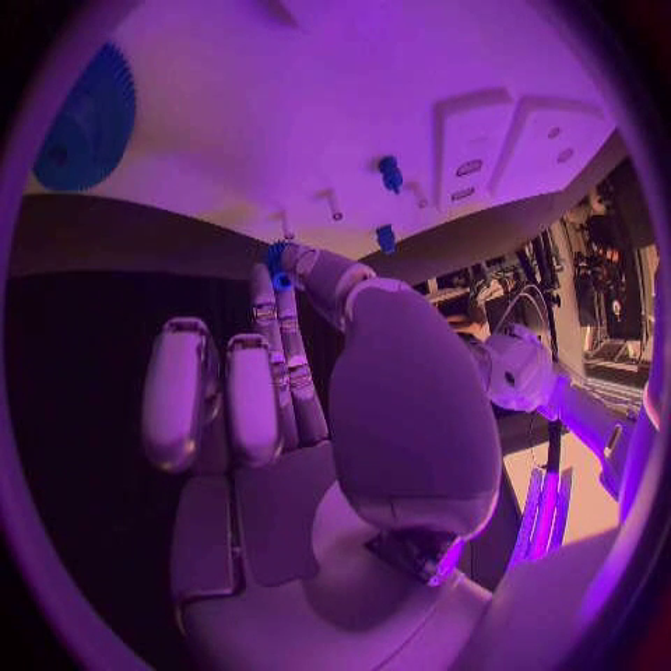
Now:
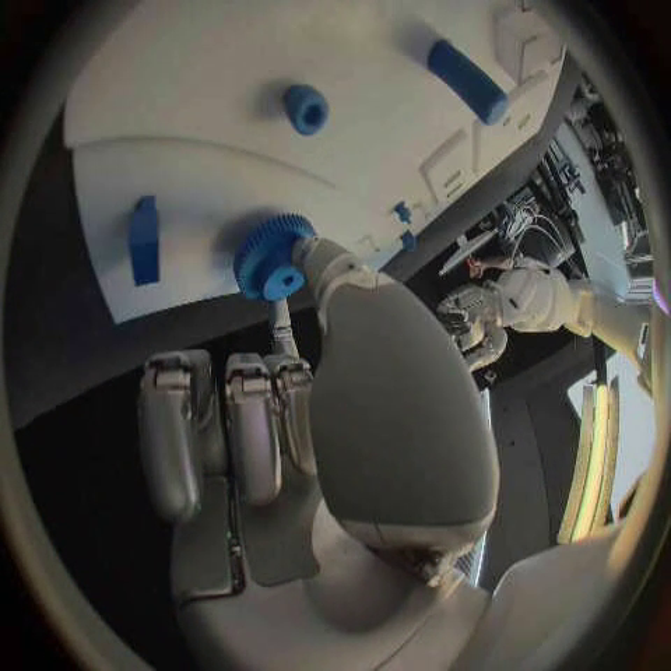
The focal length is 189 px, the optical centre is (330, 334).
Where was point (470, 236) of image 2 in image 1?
[440, 285]
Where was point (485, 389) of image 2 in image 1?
hidden
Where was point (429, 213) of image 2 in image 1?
[422, 215]
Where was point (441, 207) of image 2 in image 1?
[436, 216]
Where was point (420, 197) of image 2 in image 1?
[419, 174]
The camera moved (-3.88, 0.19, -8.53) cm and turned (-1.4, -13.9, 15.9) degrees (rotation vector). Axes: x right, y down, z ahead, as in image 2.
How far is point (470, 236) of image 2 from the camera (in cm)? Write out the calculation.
Match in image 1: (440, 285)
Lens distortion: too large to triangulate
Depth ≈ 121.2 cm
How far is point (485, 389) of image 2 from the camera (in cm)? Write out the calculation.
Match in image 1: hidden, so can't triangulate
Depth ≈ 215.7 cm
